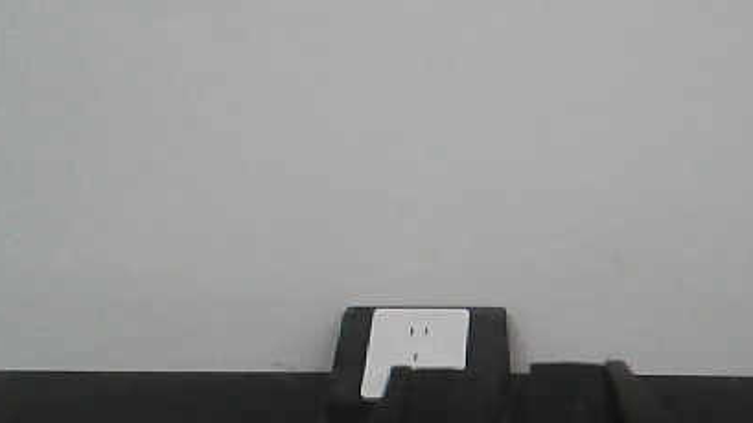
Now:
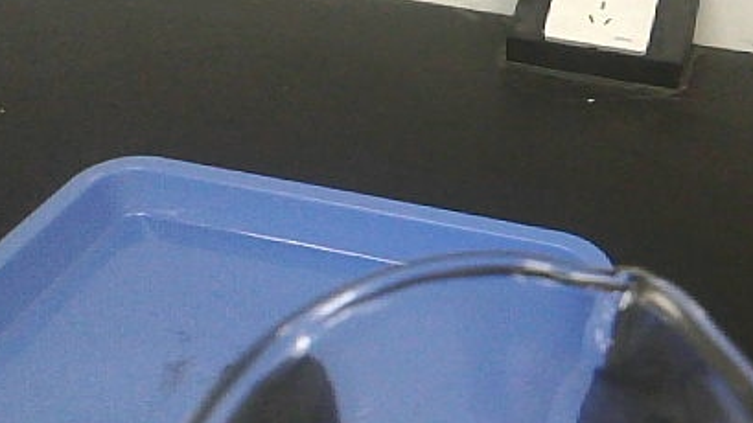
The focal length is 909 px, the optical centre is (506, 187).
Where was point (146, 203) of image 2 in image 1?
out of view
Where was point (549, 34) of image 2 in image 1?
[366, 393]
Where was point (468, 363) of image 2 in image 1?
out of view
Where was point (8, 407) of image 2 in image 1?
out of view
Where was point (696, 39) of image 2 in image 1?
[512, 369]
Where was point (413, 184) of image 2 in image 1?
out of view
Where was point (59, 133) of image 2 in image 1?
out of view
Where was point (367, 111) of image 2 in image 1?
out of view
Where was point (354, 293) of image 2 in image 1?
out of view
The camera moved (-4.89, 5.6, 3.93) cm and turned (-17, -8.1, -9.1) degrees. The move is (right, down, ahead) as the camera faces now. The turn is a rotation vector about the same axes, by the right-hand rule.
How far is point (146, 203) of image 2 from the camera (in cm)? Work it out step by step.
In image 1: out of view, so can't triangulate
Depth ≈ 56.1 cm
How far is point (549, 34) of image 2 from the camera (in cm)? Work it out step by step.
In image 1: (366, 393)
Lens distortion: small
Without the rotation = (366, 393) rotated by (17, 8.1, 9.1) degrees = (489, 106)
Parallax in y = 106 - 34 = 72 px
Pixels from centre = 106 - 187 = -81 px
Depth = (focal length · move down - pixels from centre · move ahead) / parallax = (909 · 5.6 - (-81) · 3.93) / 72 = (5090.4 - (-318.33)) / 72 = 5408.73 / 72 = 75.1 cm
